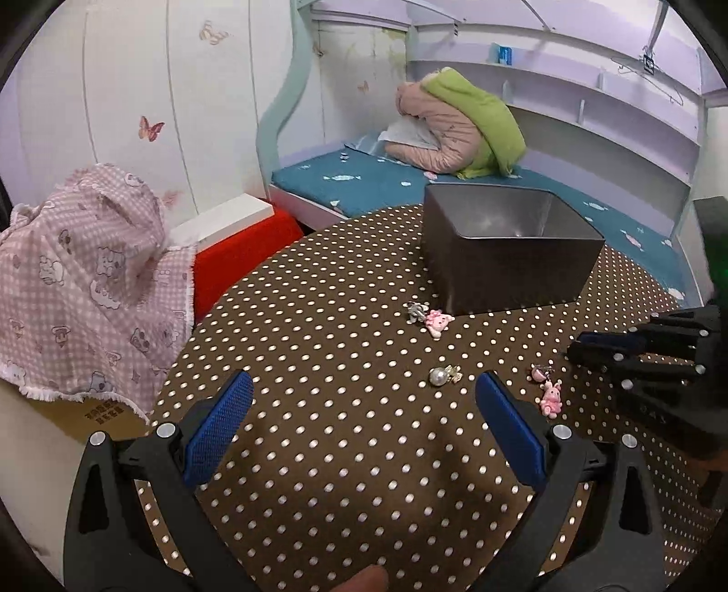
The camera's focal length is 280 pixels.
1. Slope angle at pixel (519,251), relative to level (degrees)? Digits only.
89
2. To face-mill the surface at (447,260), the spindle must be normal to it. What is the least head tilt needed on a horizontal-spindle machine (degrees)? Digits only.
2
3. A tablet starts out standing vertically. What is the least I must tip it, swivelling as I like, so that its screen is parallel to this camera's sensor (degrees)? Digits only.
43
